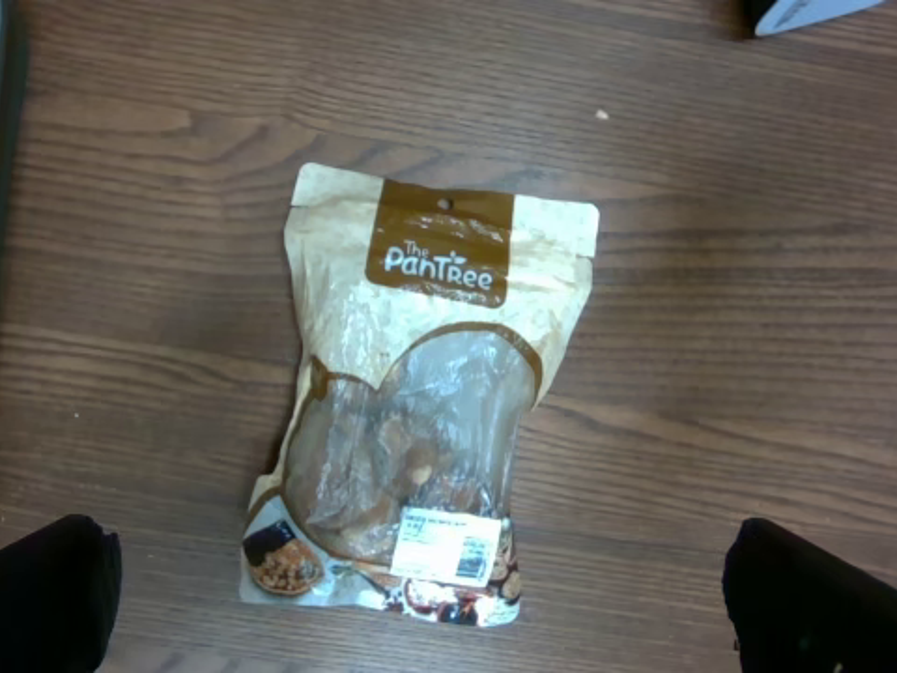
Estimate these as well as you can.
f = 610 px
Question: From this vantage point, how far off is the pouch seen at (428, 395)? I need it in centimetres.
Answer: 29.7 centimetres

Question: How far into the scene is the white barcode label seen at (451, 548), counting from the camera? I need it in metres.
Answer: 0.296 metres

